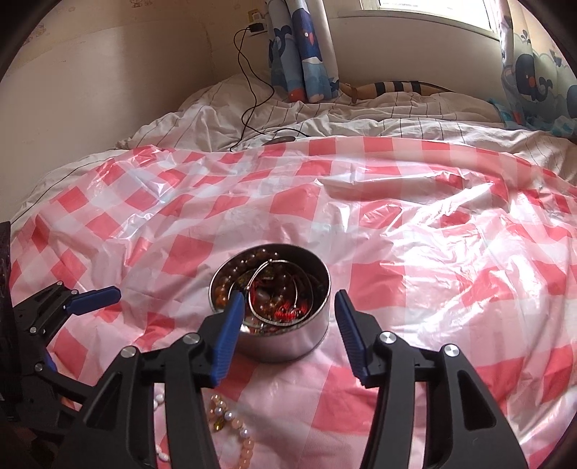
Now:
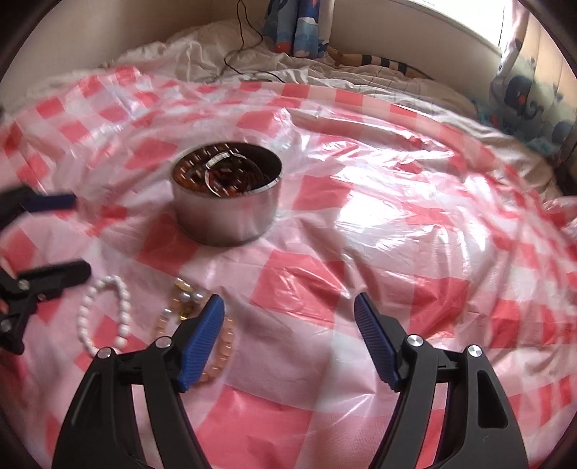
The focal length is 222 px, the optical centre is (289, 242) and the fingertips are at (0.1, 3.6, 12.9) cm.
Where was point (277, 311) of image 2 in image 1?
[337, 431]
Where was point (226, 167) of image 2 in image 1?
[268, 274]
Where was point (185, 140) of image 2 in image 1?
[219, 236]
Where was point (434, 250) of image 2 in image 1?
[491, 333]
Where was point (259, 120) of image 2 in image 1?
[293, 201]
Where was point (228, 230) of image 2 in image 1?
[282, 350]
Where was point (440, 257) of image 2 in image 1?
[496, 339]
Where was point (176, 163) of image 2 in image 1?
[215, 277]
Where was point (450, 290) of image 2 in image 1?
[505, 375]
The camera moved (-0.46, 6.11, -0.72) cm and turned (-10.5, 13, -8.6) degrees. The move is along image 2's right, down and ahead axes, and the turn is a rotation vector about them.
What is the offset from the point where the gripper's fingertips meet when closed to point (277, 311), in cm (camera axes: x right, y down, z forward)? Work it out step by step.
Same point in image 1: (337, 431)
Lens distortion: too large to triangulate
Depth ≈ 13.8 cm
Right of the camera = (x − centre x) × depth ÷ focal length = (277 − 289) × 13.8 ÷ 222 = -0.7 cm
Down from the camera = (y − centre y) × depth ÷ focal length = (311 − 242) × 13.8 ÷ 222 = 4.3 cm
Offset = (right, down, depth) − fingertips = (-0.7, 4.3, 13.8) − (0.1, 3.6, 12.9) = (-0.8, 0.7, 0.9) cm
If I closed now, would that point be between the fingertips? maybe
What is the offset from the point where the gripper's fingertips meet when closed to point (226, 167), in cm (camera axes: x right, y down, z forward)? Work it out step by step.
Same point in image 1: (268, 274)
Lens distortion: too large to triangulate
Depth ≈ 20.7 cm
Right of the camera ≈ -6.3 cm
Down from the camera ≈ -7.5 cm
Offset = (right, down, depth) − fingertips = (-6.3, -7.5, 20.7) − (0.1, 3.6, 12.9) = (-6.4, -11.1, 7.8) cm
If I closed now, would that point be between the fingertips? no
